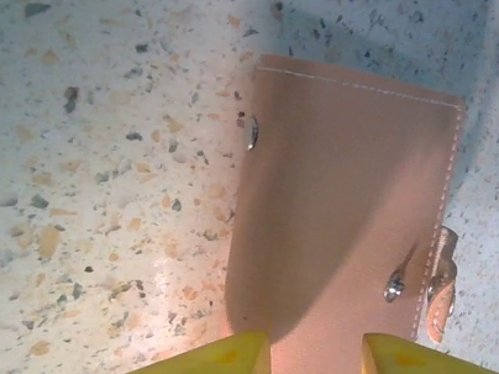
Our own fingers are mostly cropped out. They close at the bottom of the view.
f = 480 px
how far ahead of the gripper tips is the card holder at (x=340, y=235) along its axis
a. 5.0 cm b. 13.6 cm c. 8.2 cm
a
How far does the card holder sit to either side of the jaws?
0.7 cm right
